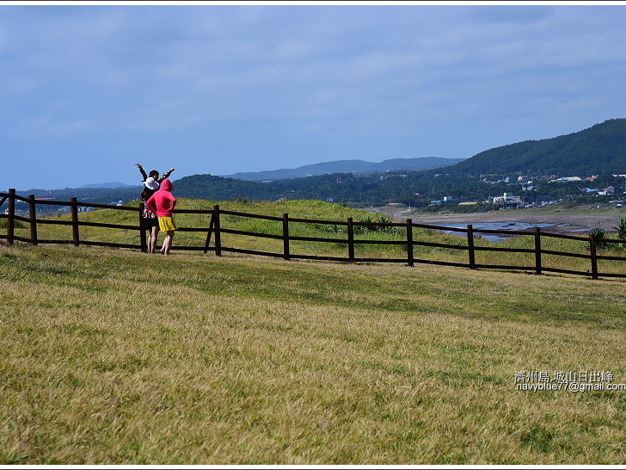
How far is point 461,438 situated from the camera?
6.32 m

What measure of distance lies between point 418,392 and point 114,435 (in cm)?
323

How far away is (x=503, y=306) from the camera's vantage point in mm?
16808

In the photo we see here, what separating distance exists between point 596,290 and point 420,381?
51.5 feet

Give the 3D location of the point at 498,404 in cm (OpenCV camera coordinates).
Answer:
(191, 175, 745)

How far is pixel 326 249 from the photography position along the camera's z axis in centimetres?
3272

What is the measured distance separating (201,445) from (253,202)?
140 feet

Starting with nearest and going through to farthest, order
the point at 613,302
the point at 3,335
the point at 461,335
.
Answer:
the point at 3,335 → the point at 461,335 → the point at 613,302

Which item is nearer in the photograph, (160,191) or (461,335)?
(461,335)

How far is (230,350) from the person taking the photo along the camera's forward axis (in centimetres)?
846

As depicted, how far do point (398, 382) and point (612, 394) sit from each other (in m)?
2.78

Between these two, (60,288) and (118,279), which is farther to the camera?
(118,279)

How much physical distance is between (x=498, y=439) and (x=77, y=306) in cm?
634

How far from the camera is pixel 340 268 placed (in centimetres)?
2202

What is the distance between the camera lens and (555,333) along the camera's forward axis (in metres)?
12.9

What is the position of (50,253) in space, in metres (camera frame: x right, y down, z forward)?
(-6.09, 0.43, 16.67)

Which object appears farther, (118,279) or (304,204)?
(304,204)

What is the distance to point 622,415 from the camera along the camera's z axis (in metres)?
7.68

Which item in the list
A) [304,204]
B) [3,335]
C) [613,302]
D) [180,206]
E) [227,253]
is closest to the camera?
[3,335]

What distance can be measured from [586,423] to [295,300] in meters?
7.88

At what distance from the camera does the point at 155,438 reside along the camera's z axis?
557 centimetres

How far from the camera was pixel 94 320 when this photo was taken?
9.13 m

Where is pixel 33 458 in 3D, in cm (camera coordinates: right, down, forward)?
(-199, 159, 513)
